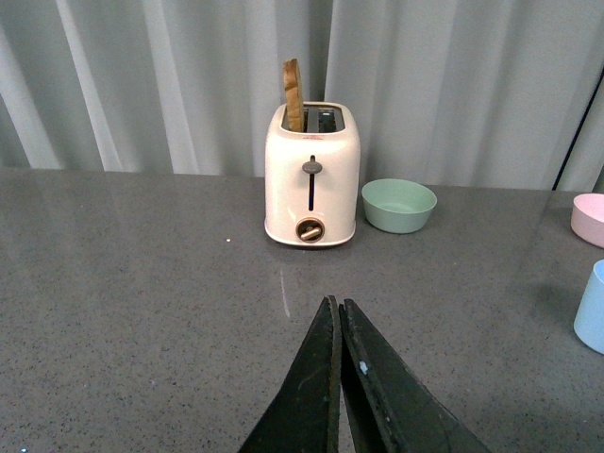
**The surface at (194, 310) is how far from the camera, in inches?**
17.5 in

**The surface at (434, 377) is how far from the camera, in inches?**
14.6 in

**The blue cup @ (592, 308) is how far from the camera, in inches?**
15.6 in

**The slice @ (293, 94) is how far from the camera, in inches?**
20.1 in

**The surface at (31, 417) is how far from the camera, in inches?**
12.9 in

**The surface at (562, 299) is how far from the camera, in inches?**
18.6 in

